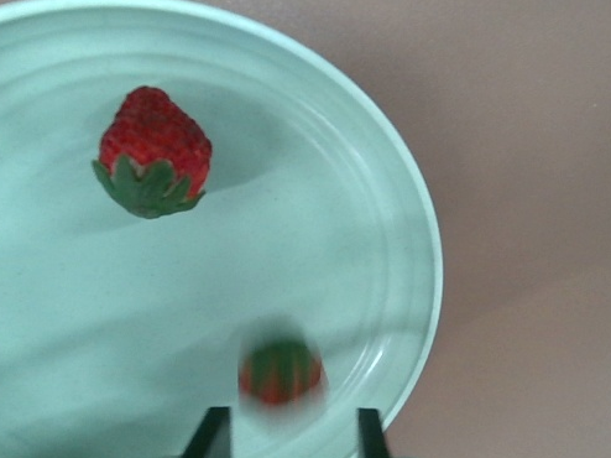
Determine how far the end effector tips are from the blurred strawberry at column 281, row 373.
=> Approximately 2.6 centimetres
